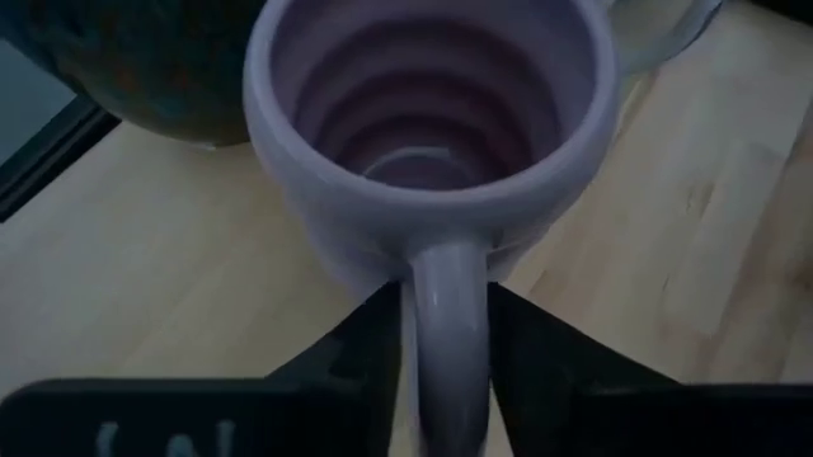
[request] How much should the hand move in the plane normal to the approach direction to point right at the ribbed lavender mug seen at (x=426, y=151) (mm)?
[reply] left: 4 millimeters / up: 29 millimeters
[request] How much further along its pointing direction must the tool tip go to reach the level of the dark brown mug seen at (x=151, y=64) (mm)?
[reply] 32 millimeters
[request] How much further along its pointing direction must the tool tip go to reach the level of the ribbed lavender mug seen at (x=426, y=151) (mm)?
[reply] 71 millimeters
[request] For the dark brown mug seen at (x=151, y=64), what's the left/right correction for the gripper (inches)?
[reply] left: 3.4 inches
